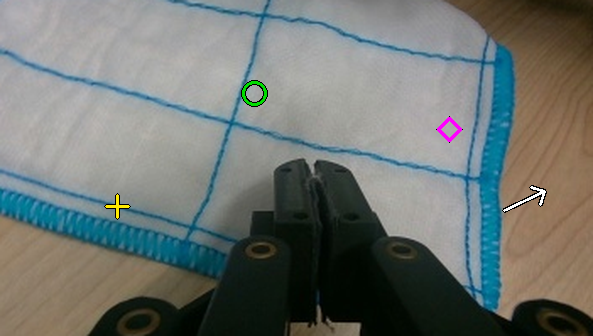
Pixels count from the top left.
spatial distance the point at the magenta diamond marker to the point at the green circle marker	7cm
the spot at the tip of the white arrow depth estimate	13cm
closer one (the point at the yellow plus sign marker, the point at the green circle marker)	the point at the yellow plus sign marker
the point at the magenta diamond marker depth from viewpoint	14cm
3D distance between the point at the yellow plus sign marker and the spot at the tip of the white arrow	14cm
